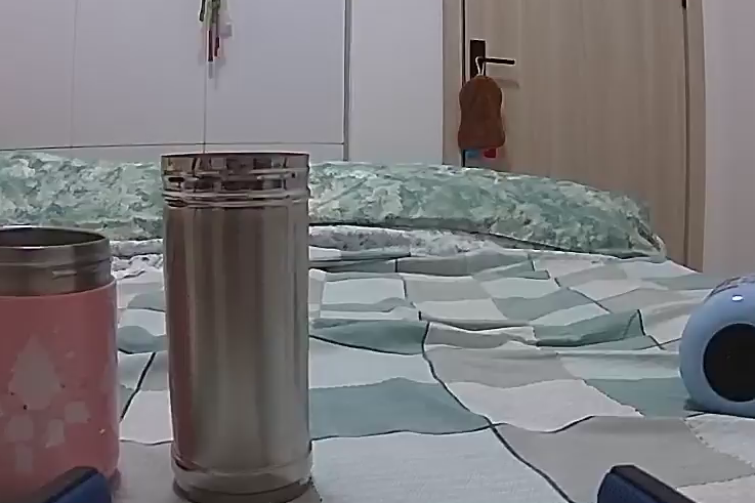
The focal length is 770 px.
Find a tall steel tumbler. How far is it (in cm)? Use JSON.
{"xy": [237, 213], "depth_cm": 29.7}
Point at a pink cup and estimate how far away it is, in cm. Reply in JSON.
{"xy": [27, 300], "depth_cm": 27.9}
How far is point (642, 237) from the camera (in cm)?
128.7
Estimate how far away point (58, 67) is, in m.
2.233
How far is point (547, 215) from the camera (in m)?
1.213
